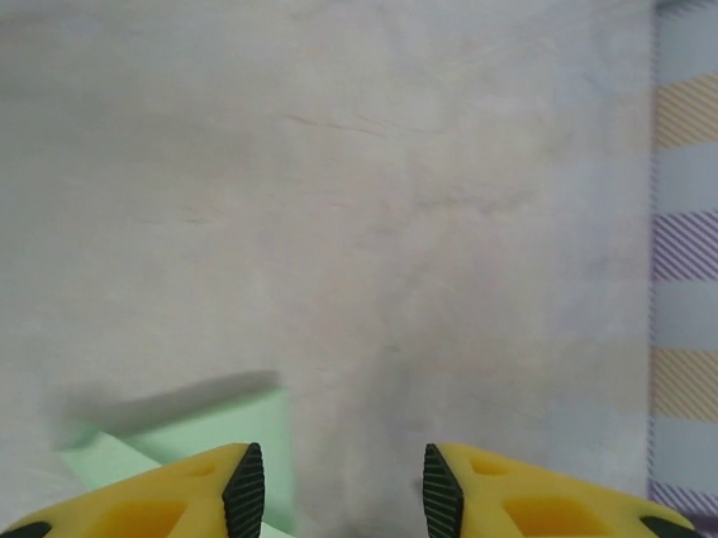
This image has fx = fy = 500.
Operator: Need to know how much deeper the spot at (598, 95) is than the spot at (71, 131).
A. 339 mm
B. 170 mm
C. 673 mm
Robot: A. 339 mm
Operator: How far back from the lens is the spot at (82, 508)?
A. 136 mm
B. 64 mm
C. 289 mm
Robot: B. 64 mm
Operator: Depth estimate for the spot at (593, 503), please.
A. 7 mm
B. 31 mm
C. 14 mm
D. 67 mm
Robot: D. 67 mm
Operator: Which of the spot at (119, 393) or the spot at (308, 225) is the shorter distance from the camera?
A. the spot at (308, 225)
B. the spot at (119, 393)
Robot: B. the spot at (119, 393)
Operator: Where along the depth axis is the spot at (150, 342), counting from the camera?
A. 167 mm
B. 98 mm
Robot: A. 167 mm
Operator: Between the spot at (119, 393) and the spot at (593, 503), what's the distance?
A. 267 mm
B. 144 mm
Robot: B. 144 mm
